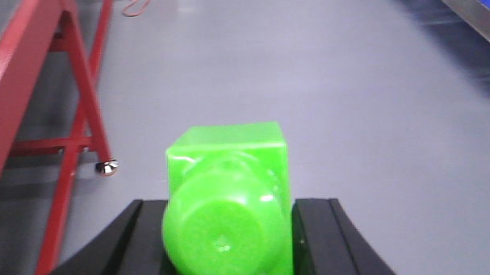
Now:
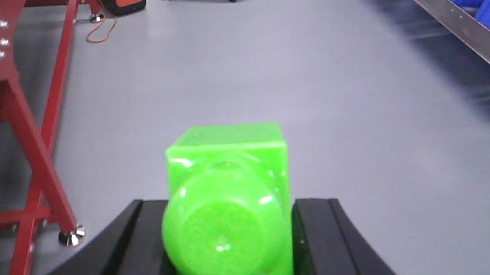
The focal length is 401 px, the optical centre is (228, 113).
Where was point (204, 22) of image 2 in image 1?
[230, 2]
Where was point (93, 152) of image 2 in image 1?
[126, 104]
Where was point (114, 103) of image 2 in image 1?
[145, 66]
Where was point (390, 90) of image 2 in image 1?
[398, 68]
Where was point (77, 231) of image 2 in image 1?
[111, 163]
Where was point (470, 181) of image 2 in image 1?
[465, 147]
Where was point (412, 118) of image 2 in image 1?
[417, 92]
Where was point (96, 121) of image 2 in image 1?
[129, 80]
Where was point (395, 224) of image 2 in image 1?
[391, 177]
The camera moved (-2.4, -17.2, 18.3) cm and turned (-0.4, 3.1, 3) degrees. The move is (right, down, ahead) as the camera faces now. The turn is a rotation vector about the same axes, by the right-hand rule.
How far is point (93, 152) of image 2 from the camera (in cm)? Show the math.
Same point in image 1: (126, 104)
Lens distortion: small
With the camera's turn undone = (126, 104) rotated by (0.4, -3.1, -3) degrees = (102, 107)
Parallax in y = 107 - 152 = -45 px
Pixels from centre = 107 - 113 = -6 px
Depth = (focal length · move down - pixels from centre · move ahead) / parallax = (401 · (-17.2) - (-6) · 18.3) / (-45) = (-6897.2 - (-109.8)) / (-45) = -6787.4 / (-45) = 150.8 cm
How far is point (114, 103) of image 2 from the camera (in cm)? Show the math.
Same point in image 1: (145, 66)
Lens distortion: small
With the camera's turn undone = (145, 66) rotated by (0.4, -3.1, -3) degrees = (120, 68)
Parallax in y = 68 - 103 = -35 px
Pixels from centre = 68 - 113 = -45 px
Depth = (focal length · move down - pixels from centre · move ahead) / parallax = (401 · (-17.2) - (-45) · 18.3) / (-35) = (-6897.2 - (-823.5)) / (-35) = -6073.7 / (-35) = 173.5 cm
